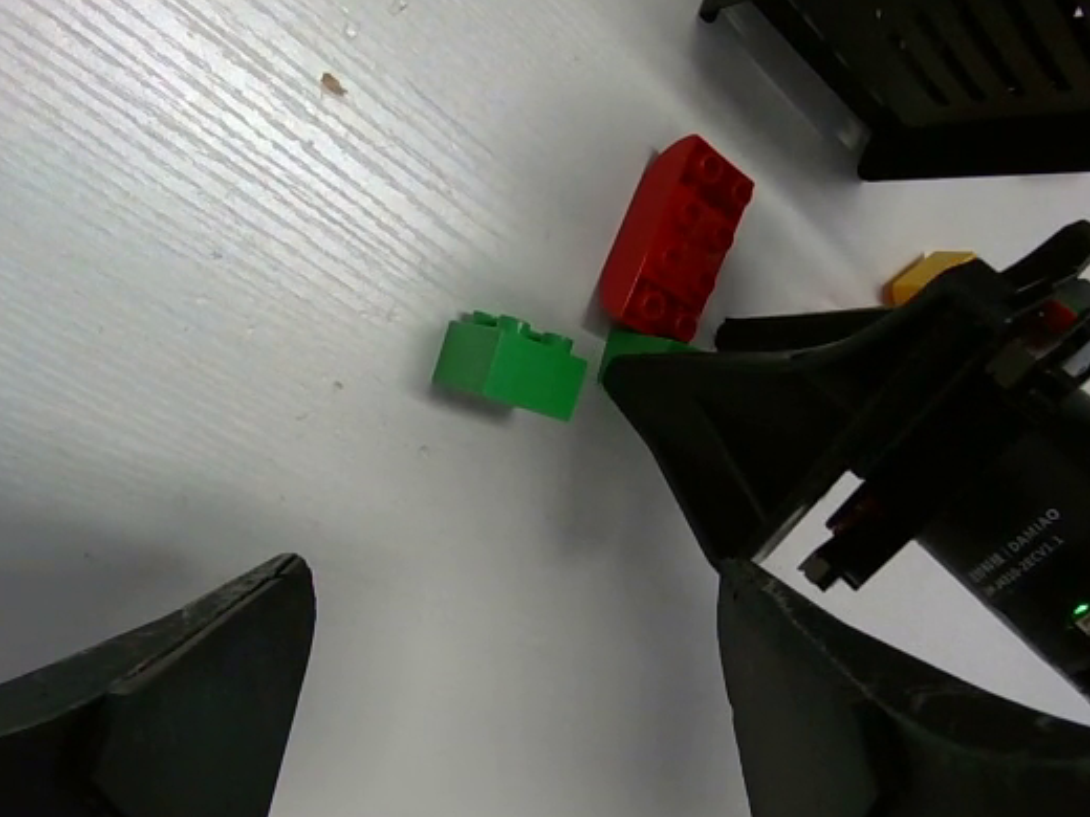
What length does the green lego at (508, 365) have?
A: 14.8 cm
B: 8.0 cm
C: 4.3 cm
C: 4.3 cm
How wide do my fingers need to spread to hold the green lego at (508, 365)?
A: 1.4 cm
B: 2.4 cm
B: 2.4 cm
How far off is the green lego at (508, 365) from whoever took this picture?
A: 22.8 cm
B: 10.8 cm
A: 22.8 cm
